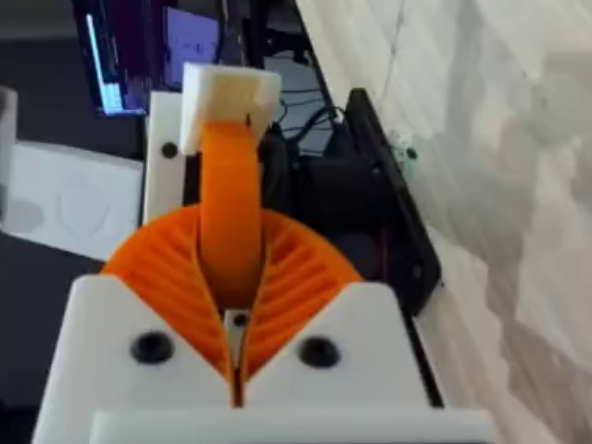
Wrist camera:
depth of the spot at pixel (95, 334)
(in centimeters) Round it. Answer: 14 centimeters
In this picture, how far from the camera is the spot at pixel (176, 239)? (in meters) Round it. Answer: 0.17 meters
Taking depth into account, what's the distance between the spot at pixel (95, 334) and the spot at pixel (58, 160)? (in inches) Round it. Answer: 7 inches
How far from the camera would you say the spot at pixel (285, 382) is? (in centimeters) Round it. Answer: 13 centimeters
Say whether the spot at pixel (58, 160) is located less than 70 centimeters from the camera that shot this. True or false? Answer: true
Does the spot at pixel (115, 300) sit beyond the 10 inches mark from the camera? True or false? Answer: false
